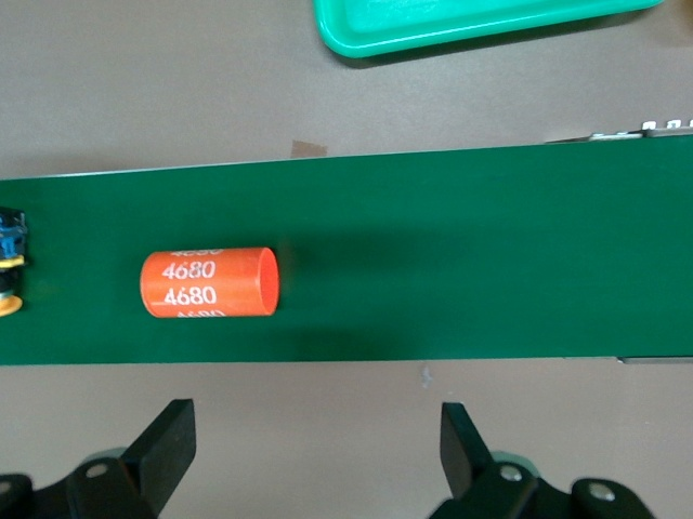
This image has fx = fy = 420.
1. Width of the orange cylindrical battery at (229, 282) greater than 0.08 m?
no
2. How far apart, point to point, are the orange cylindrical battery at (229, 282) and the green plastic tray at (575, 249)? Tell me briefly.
Roughly 0.228 m.
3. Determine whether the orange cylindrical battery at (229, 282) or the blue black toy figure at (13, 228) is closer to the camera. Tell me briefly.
It looks like the orange cylindrical battery is nearer.
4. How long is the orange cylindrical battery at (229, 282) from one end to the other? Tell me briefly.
0.086 m, roughly.
